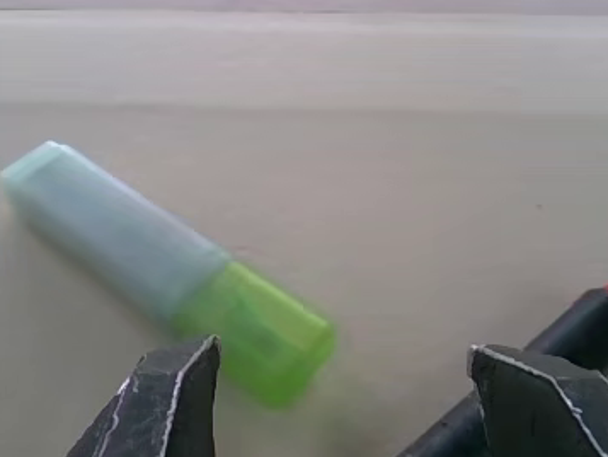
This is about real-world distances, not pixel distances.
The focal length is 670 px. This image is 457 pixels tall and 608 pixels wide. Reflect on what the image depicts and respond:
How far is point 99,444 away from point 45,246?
4.52 inches

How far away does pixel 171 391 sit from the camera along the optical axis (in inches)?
2.87

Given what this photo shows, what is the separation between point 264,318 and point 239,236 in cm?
2.9

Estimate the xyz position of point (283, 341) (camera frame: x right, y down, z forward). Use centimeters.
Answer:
(-0.4, 2.5, 14.4)

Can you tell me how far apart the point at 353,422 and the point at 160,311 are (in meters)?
0.050

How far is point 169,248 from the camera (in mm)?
157

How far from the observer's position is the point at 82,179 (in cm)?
17.0

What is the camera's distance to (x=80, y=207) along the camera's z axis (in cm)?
16.5

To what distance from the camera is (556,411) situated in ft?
0.240

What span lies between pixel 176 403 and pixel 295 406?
0.076 meters

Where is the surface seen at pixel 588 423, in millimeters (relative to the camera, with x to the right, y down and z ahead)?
(30, 20, 68)

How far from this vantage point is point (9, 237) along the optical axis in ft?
0.561

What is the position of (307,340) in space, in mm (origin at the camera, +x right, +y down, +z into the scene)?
(1, 24, 145)

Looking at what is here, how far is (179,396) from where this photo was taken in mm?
73

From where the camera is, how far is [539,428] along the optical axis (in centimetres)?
7.7

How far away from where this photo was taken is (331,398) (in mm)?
145
